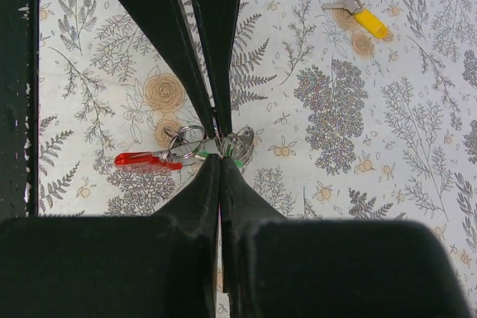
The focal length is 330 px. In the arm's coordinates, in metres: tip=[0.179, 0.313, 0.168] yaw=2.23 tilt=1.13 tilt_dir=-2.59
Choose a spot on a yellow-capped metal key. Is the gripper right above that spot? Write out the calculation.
Yellow-capped metal key: pixel (352, 4)
Going straight down, the gripper lands at: (186, 183)
Gap right in the picture ~ 0.192 m
Gap up in the picture ~ 0.212 m
Picture right, in the arm's axes = (cos(yaw), sin(yaw)) = (cos(2.23), sin(2.23)) = (-0.612, 0.790)
Picture up, in the arm's axes = (-sin(yaw), cos(yaw)) = (-0.790, -0.612)
Move = gap right * picture right + gap up * picture up = 0.192 * (-0.612, 0.790) + 0.212 * (-0.790, -0.612) = (-0.285, 0.022) m
Target = tip + move = (0.179, 0.313) + (-0.285, 0.022) = (-0.106, 0.335) m
Distance to move = sqrt((-0.285)**2 + 0.022**2) = 0.286 m
Lined up (within 0.02 m)? 0.286 >= 0.02, so no
